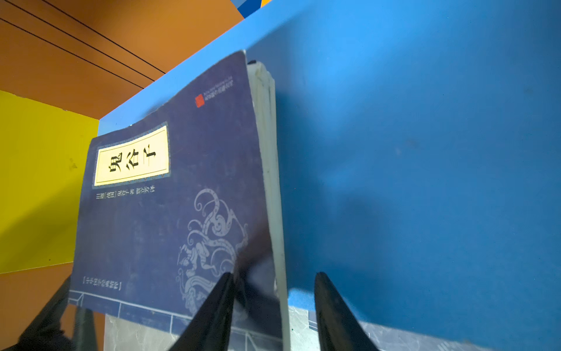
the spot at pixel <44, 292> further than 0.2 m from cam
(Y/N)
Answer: Y
